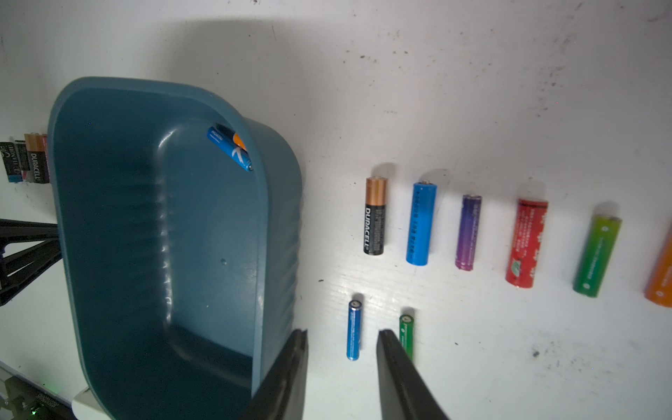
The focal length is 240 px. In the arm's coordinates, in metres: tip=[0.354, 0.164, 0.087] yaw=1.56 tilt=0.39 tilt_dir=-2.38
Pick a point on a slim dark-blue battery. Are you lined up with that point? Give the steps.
Slim dark-blue battery: at (423, 188)
Going straight down, the gripper lands at: (368, 263)
Offset right in the picture: about 0.033 m
Offset up in the picture: about 0.053 m
Picture right, in the arm's axes = (cos(yaw), sin(yaw)) = (cos(1.56), sin(1.56)) = (0.011, 1.000)
Picture up, in the arm's axes = (-sin(yaw), cos(yaw)) = (-1.000, 0.011)
Move = offset right * picture right + offset up * picture up = 0.033 * (0.011, 1.000) + 0.053 * (-1.000, 0.011) = (-0.053, 0.034) m
Goal = tip + move = (0.354, 0.164) + (-0.053, 0.034) = (0.301, 0.198) m
Distance to move = sqrt((-0.053)^2 + 0.034^2) = 0.063 m
Lined up (within 0.02 m)? 0.063 >= 0.02, so no
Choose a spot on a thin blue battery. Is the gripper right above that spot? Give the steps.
Thin blue battery: at (225, 143)
Going straight down, the gripper lands at: (368, 263)
Offset right in the picture: about -0.107 m
Offset up in the picture: about 0.079 m
Picture right, in the arm's axes = (cos(yaw), sin(yaw)) = (cos(1.56), sin(1.56)) = (0.011, 1.000)
Picture up, in the arm's axes = (-sin(yaw), cos(yaw)) = (-1.000, 0.011)
Move = offset right * picture right + offset up * picture up = -0.107 * (0.011, 1.000) + 0.079 * (-1.000, 0.011) = (-0.080, -0.106) m
Goal = tip + move = (0.354, 0.164) + (-0.080, -0.106) = (0.274, 0.058) m
Distance to move = sqrt((-0.080)^2 + (-0.106)^2) = 0.133 m
Lined up (within 0.02 m)? 0.133 >= 0.02, so no
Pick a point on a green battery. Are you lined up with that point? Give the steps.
Green battery: at (605, 226)
Going straight down, the gripper lands at: (368, 263)
Offset right in the picture: about 0.125 m
Offset up in the picture: about 0.037 m
Picture right, in the arm's axes = (cos(yaw), sin(yaw)) = (cos(1.56), sin(1.56)) = (0.011, 1.000)
Picture up, in the arm's axes = (-sin(yaw), cos(yaw)) = (-1.000, 0.011)
Move = offset right * picture right + offset up * picture up = 0.125 * (0.011, 1.000) + 0.037 * (-1.000, 0.011) = (-0.036, 0.125) m
Goal = tip + move = (0.354, 0.164) + (-0.036, 0.125) = (0.318, 0.289) m
Distance to move = sqrt((-0.036)^2 + 0.125^2) = 0.130 m
Lined up (within 0.02 m)? 0.130 >= 0.02, so no
